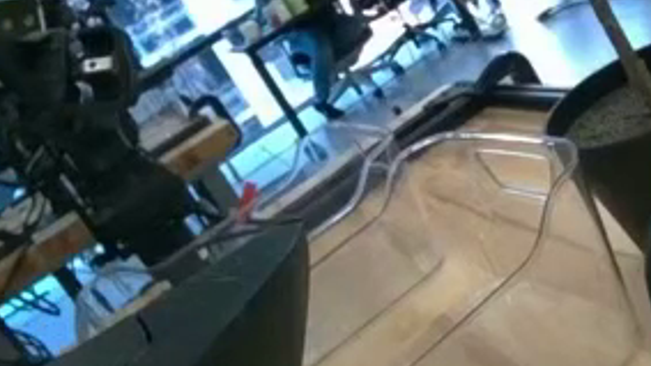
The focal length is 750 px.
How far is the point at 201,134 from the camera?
1811 millimetres

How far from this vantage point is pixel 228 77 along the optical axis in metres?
4.659

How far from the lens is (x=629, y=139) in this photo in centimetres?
33.6

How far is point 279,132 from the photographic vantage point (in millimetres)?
4741

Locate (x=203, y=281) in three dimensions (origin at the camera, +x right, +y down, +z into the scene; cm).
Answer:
(-1.3, 1.1, 8.8)

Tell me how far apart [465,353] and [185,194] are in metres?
0.384

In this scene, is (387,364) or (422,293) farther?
(422,293)

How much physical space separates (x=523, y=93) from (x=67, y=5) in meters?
0.428

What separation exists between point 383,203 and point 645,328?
395mm

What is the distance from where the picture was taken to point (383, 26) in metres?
4.667

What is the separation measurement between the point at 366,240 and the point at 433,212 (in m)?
0.069

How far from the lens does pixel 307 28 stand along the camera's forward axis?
4508 mm

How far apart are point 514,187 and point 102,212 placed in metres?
0.367

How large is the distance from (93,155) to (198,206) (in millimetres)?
129

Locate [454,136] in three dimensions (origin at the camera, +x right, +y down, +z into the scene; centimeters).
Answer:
(14.0, -5.0, 79.6)

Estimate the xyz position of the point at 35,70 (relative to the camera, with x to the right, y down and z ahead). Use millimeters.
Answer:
(-208, -83, 571)

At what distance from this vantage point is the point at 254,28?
4587 millimetres

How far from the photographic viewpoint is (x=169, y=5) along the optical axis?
4.615 m

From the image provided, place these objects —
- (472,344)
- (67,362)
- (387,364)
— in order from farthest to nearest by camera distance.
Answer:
(387,364) > (472,344) > (67,362)

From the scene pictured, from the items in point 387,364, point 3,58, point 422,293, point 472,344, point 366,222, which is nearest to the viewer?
point 472,344

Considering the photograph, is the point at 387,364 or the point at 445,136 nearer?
the point at 387,364

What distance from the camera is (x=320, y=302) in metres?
0.627

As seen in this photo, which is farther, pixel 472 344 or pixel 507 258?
pixel 507 258
